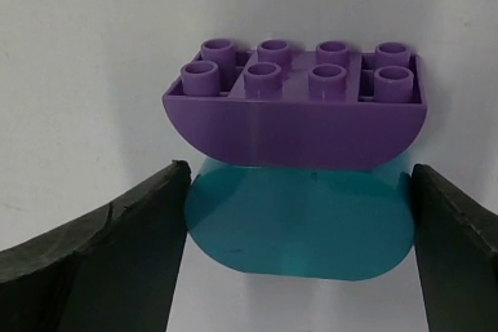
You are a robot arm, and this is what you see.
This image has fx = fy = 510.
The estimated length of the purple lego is 63 mm.
